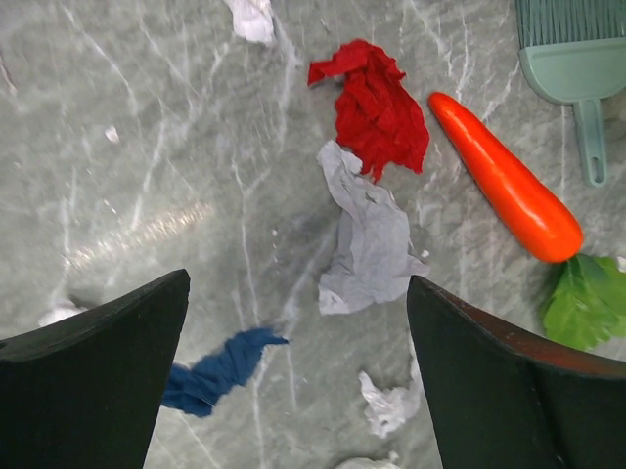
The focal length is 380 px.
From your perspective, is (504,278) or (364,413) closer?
(364,413)

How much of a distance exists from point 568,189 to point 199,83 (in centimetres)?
33.5

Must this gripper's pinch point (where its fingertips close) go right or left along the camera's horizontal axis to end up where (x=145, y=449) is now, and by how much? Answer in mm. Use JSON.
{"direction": "left", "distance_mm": 44}

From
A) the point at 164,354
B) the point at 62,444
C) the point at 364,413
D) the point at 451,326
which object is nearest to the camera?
the point at 62,444

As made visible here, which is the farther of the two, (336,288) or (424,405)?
(424,405)

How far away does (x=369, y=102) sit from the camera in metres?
0.274

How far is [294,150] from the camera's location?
29.7 centimetres

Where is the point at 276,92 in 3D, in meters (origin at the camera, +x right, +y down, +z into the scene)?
(-0.027, -0.111, 0.293)

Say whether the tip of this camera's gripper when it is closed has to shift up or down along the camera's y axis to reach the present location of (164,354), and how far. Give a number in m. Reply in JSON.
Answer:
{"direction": "down", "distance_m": 0.022}

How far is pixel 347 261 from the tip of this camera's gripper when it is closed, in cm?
14.7

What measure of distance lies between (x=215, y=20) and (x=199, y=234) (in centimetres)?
16.1

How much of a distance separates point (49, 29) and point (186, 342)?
0.239 meters

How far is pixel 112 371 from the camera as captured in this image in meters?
0.094

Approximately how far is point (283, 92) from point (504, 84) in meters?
0.197

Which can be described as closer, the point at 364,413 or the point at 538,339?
the point at 538,339

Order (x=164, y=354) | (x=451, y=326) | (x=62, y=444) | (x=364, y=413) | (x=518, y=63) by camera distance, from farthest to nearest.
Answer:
(x=518, y=63) → (x=364, y=413) → (x=164, y=354) → (x=451, y=326) → (x=62, y=444)

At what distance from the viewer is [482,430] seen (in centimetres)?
8.3

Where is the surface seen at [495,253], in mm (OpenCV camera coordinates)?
(162, 15, 335)

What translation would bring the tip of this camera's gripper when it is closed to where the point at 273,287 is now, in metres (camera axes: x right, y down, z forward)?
(-0.024, 0.022, 0.147)

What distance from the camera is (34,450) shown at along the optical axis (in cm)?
7.1

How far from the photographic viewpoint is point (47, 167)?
26.2 centimetres

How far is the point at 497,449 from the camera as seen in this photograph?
78 millimetres

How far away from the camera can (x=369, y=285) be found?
0.297 metres

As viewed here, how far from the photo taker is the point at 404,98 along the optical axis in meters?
0.285

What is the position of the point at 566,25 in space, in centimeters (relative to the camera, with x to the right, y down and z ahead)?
(23.2, -19.2, 34.5)

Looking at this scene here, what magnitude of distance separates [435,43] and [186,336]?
1.018 ft

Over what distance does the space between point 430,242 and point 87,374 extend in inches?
11.16
